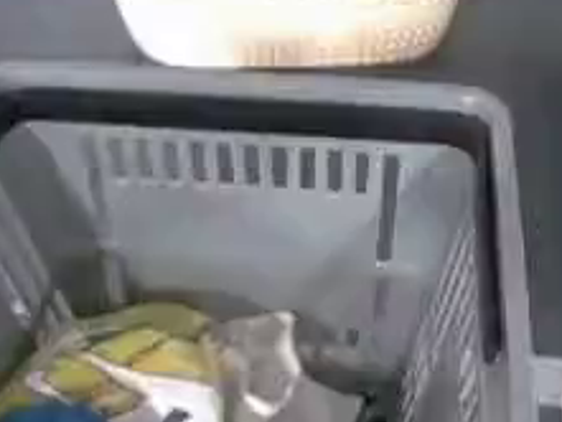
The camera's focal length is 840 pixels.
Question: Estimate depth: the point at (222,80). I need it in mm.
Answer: Approximately 494 mm.

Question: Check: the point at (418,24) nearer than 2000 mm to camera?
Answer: Yep.

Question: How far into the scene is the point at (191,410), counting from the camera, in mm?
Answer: Approximately 475 mm.

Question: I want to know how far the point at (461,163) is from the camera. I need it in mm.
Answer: Approximately 475 mm.

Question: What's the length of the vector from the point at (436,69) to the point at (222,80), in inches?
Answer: Approximately 18.5 in.

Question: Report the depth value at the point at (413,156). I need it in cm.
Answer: Approximately 48.2 cm.

